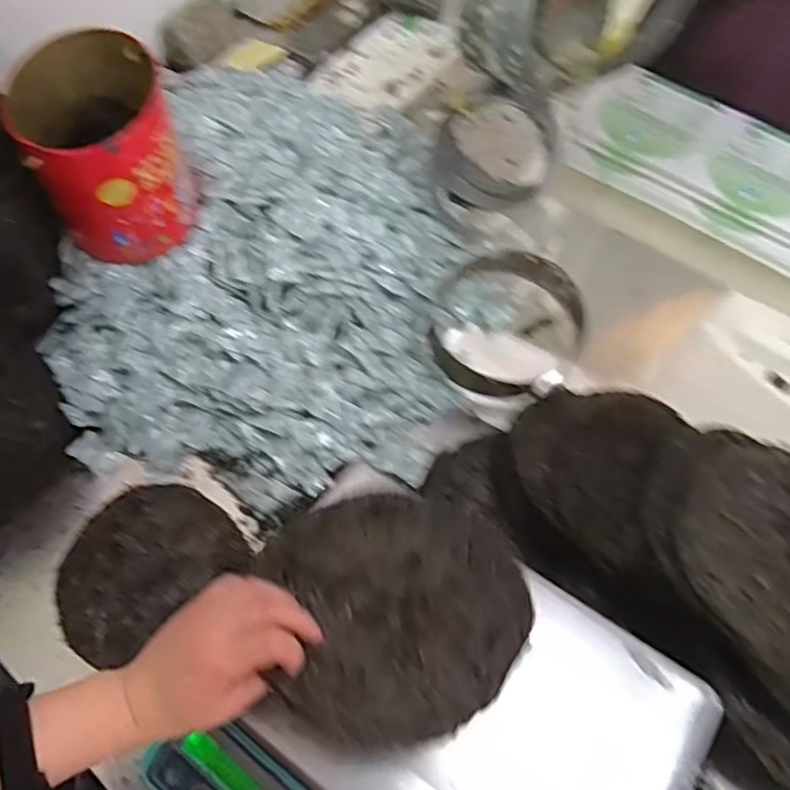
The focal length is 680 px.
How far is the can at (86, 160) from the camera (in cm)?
73.5
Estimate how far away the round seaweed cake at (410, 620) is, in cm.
48.3
